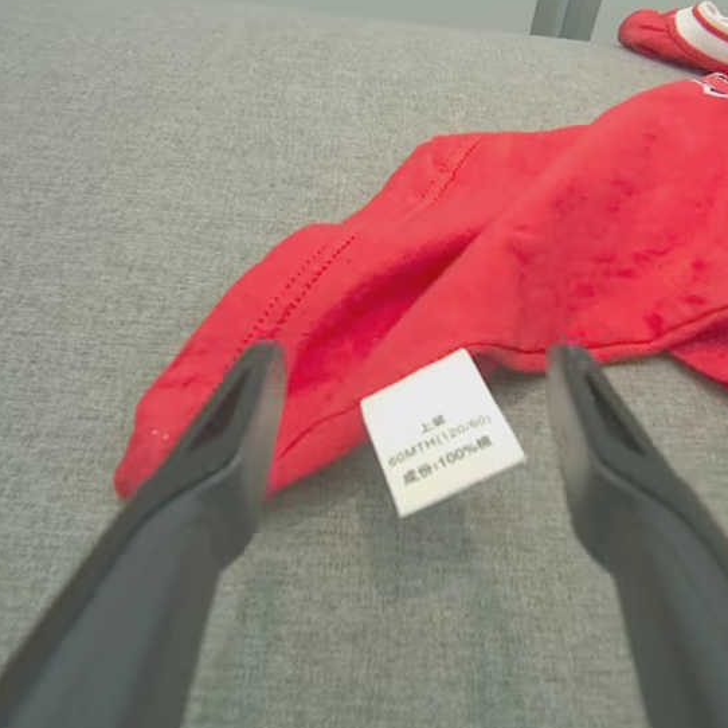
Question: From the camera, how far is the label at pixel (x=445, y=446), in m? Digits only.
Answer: 0.125

